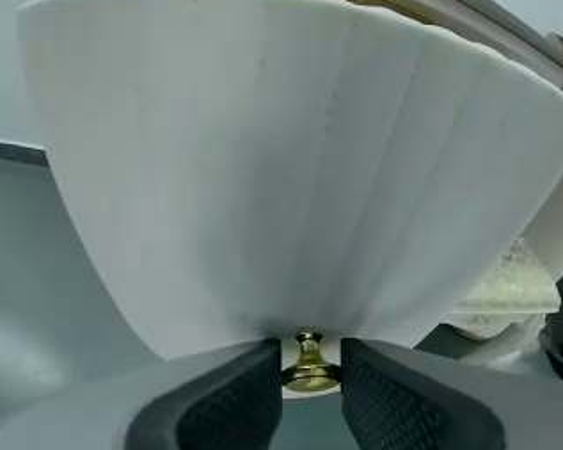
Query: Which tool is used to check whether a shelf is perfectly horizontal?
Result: A spirit level.
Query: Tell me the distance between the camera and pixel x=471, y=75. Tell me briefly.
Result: From the lens, pixel x=471, y=75 is about 6.3 centimeters away.
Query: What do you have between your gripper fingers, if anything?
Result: A small, shiny brass-coloured knob is between my gripper fingers.
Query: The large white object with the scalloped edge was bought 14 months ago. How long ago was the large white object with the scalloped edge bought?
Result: It was bought 14 months ago.
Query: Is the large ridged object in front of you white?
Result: Yes, it's white.
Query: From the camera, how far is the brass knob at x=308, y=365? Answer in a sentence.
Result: The distance between the camera and the brass knob at x=308, y=365 comes out to 10.8 centimeters.
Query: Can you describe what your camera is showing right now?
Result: A large white surface with faint ridges and a scalloped edge fills most of the view, with a small shiny brass-coloured knob between two dark gripper fingers below it.
